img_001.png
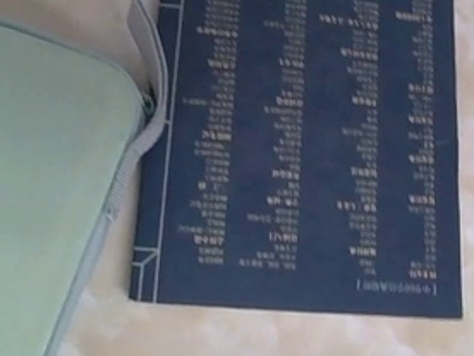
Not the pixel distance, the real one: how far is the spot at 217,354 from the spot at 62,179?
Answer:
0.092 m
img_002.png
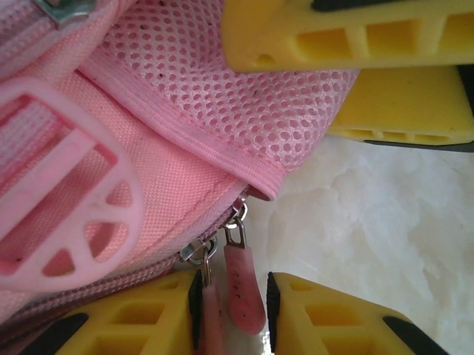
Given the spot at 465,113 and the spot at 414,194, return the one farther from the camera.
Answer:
the spot at 414,194
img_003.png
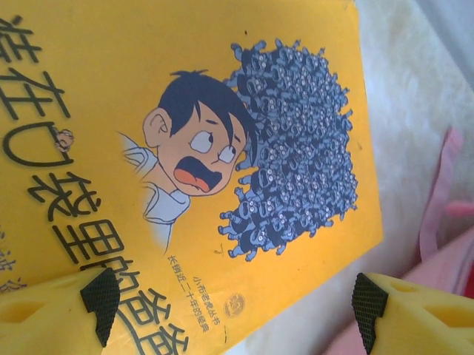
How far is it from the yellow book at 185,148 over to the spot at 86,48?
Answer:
0.045 m
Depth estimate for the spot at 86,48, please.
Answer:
0.089 m
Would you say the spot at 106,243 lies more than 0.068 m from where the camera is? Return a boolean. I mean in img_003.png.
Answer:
true
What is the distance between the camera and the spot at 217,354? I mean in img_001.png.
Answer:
0.263 m
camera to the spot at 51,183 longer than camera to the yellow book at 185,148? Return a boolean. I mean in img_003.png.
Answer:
false
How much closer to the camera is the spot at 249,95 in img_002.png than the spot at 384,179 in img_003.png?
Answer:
0.117 m
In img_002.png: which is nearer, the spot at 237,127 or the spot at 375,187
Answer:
the spot at 237,127
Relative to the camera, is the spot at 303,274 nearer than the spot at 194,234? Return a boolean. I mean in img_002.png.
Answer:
false
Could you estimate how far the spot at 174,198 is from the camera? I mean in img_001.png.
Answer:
0.258 m
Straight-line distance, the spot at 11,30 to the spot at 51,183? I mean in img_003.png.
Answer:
0.043 m
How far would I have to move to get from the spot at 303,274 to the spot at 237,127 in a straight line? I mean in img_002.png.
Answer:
0.069 m
